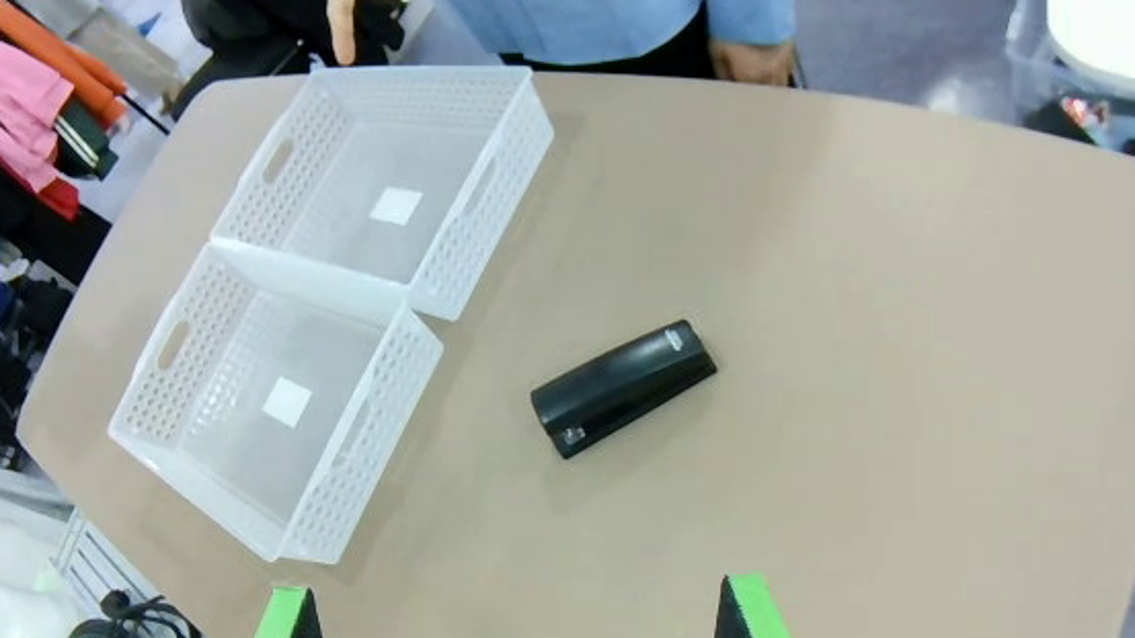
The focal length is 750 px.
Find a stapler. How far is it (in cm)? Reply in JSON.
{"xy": [624, 388], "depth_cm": 45.7}
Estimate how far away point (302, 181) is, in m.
0.74
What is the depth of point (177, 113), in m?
2.12
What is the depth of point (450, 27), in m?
2.33
